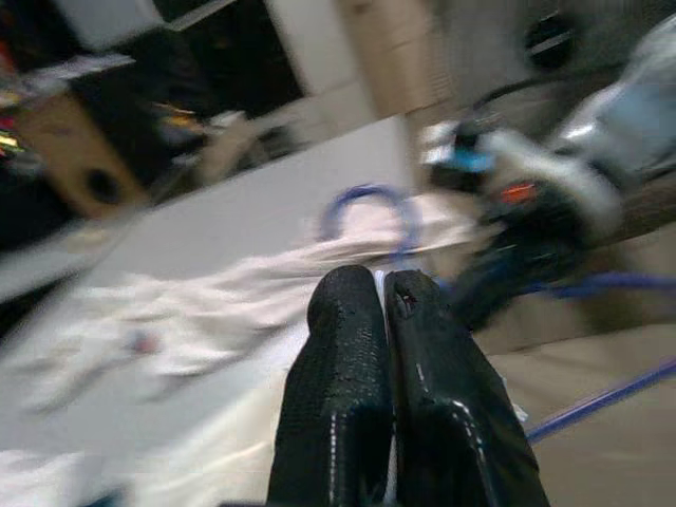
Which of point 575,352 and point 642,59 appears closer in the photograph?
point 642,59

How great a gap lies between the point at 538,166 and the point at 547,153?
1.9 centimetres

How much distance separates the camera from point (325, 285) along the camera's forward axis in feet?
0.279

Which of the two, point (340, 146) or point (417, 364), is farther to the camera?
point (340, 146)

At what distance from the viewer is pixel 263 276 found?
0.477 m

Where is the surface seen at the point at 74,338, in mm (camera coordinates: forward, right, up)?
(552, -348, -107)

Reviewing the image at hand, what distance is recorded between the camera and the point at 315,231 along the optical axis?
522mm

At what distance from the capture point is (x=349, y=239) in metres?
0.477

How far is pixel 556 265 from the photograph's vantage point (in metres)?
0.251

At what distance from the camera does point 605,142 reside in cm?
25.2

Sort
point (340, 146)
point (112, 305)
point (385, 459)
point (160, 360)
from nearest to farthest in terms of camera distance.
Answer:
point (385, 459) → point (160, 360) → point (112, 305) → point (340, 146)

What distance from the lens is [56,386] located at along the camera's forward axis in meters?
0.501

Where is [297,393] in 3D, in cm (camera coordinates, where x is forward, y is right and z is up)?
(6.1, -0.6, -2.0)

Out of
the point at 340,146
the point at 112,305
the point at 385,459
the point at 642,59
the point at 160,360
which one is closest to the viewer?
the point at 385,459

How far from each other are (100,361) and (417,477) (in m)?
0.552

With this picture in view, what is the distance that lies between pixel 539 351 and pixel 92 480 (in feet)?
2.746

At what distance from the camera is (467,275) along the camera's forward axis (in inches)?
10.09

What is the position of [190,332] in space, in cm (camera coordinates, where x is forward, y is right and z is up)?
(45.8, -16.2, -8.2)

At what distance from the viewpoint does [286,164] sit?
2.892 feet

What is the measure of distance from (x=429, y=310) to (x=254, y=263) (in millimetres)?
423

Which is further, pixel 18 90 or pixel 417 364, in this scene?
pixel 18 90

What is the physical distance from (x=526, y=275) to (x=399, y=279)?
18.7 centimetres

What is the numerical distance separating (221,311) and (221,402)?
107 millimetres
